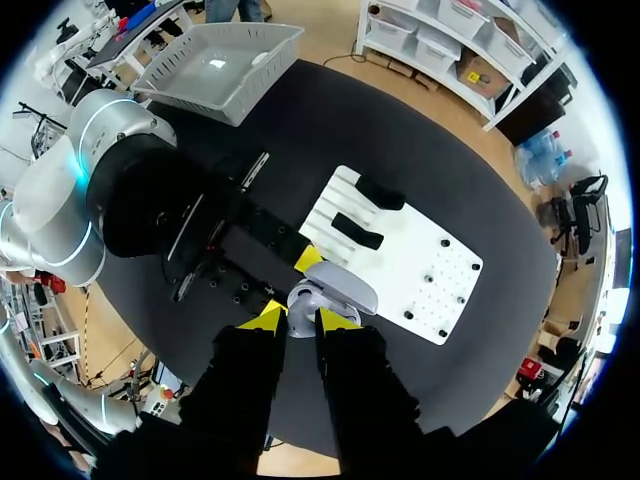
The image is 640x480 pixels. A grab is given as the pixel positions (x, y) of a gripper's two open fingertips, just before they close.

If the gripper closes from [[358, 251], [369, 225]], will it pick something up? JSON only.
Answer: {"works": true}

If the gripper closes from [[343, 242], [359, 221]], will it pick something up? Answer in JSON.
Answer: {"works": true}

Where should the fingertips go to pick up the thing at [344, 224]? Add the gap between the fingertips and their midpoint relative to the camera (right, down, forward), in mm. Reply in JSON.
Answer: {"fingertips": [[346, 246], [362, 219]], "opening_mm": 42, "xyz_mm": [61, -1, 274]}

